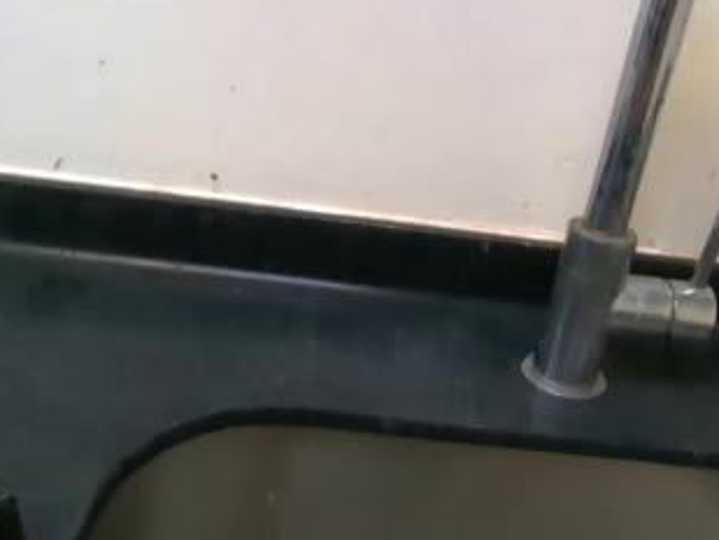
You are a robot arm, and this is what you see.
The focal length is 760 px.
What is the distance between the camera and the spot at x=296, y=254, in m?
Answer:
Approx. 0.502 m.
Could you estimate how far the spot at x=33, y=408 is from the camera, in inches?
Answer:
Approx. 14.7 in.
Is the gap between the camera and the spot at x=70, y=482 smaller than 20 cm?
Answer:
No.
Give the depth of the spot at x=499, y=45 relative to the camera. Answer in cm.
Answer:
Approx. 45.7 cm.
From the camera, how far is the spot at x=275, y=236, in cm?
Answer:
Approx. 49.8 cm.
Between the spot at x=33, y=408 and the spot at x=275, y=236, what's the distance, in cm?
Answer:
Approx. 18.5 cm.
